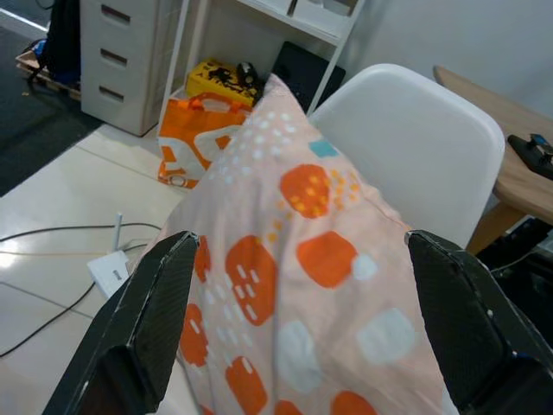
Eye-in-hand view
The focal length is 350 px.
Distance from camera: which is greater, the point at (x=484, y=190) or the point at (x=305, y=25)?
The point at (x=305, y=25)

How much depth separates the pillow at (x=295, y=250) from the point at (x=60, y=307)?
48 centimeters

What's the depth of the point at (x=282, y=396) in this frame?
34 centimeters

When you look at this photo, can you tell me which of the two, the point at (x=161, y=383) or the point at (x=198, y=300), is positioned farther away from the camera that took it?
The point at (x=198, y=300)

